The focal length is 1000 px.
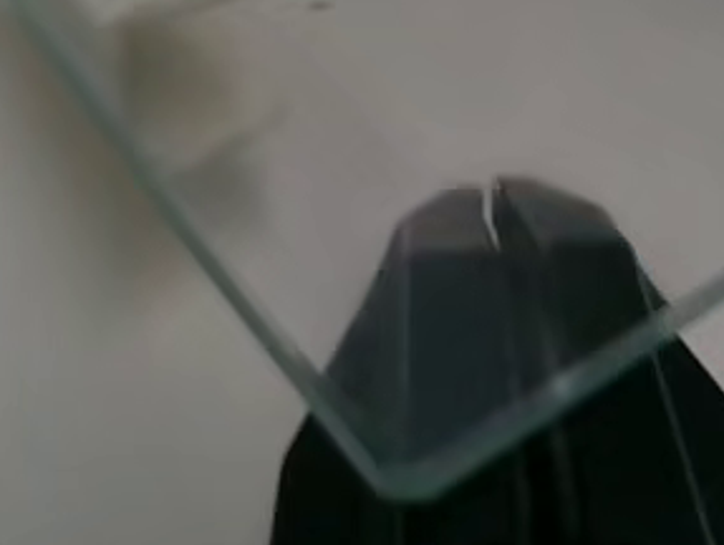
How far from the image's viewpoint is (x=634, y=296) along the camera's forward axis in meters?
0.07

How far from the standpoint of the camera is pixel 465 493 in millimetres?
63

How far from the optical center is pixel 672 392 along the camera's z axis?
0.07 metres

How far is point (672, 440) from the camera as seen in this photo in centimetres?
6.5

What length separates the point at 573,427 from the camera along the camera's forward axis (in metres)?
0.07

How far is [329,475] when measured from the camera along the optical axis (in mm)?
66
